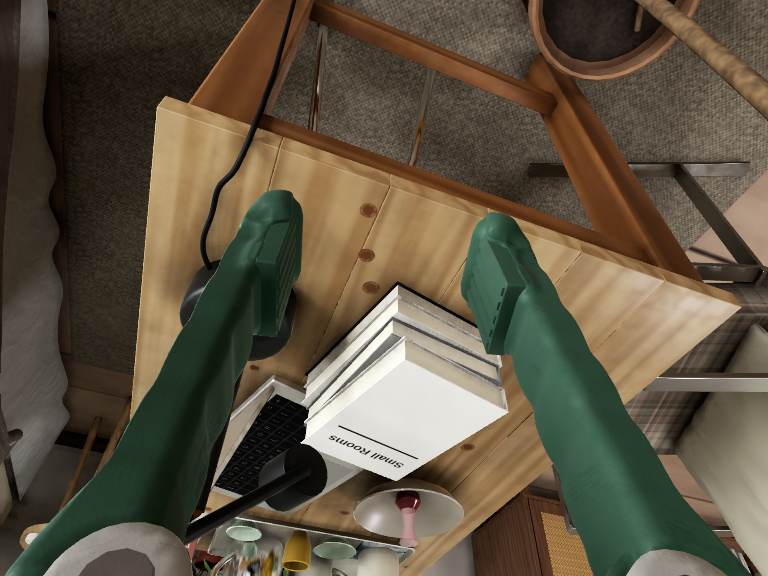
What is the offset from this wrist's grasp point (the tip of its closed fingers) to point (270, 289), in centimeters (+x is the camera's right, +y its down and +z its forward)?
(-3.1, 1.4, -3.6)

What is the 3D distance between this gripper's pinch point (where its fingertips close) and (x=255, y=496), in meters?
0.308

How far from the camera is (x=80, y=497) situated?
0.248 ft

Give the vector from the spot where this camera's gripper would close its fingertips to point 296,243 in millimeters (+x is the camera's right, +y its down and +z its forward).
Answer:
(-28, -1, -10)

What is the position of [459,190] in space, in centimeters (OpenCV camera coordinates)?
(7.8, -10.1, 54.1)

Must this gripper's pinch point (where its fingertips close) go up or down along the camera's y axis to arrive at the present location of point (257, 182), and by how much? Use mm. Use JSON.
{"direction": "up", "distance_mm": 79}

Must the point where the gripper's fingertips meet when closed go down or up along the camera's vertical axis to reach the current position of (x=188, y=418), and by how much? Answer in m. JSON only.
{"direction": "down", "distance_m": 0.036}

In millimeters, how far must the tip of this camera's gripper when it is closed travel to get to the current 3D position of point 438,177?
386

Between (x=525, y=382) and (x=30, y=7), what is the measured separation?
4.053 ft

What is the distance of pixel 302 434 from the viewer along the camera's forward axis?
705 millimetres

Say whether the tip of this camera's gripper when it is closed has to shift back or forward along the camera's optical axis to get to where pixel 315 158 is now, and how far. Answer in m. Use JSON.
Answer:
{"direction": "forward", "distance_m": 0.267}

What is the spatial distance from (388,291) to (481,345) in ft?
0.380

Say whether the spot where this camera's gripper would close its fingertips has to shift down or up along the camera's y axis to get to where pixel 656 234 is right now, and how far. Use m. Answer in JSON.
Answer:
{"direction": "up", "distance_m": 0.051}

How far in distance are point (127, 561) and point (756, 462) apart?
113.1 cm

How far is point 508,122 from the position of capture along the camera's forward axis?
118.3 cm

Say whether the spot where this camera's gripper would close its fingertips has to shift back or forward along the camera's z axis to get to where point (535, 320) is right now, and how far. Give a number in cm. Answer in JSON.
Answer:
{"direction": "back", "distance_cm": 4.4}

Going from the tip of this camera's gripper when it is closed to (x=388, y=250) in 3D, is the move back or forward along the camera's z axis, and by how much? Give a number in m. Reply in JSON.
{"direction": "forward", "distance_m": 0.328}

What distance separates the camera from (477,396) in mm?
500

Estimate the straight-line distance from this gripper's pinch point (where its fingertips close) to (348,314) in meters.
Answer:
0.393

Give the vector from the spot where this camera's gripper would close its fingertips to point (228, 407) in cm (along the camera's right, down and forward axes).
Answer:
(-3.5, 4.0, -6.0)
